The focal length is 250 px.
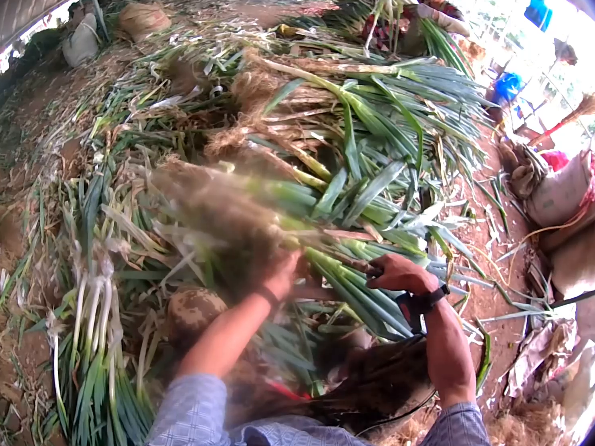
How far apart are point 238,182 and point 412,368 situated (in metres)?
0.570

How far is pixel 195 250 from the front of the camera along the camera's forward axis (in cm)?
68.5

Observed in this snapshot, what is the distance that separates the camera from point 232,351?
13.51 inches

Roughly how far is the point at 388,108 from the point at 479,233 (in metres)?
0.839

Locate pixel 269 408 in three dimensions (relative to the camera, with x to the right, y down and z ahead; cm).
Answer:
(-5.0, 39.1, 40.7)

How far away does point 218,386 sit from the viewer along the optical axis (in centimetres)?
25.7

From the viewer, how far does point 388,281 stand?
437 millimetres

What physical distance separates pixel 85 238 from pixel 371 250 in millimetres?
999

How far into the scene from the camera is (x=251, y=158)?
0.690 meters

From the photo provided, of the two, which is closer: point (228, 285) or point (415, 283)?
point (415, 283)

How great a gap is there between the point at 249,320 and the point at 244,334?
0.027 metres

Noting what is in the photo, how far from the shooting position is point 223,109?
1.101 meters

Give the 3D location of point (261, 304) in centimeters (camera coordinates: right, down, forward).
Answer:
(-6.4, 15.2, 43.5)

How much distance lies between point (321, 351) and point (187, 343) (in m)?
0.538

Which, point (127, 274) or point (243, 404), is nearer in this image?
point (243, 404)

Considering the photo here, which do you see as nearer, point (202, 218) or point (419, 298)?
point (419, 298)

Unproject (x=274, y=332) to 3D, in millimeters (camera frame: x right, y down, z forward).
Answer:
(-73, 371, 769)

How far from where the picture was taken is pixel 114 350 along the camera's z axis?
2.021 ft

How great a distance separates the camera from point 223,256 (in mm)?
753

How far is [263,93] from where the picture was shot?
69.3 cm

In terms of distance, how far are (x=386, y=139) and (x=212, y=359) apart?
0.706m
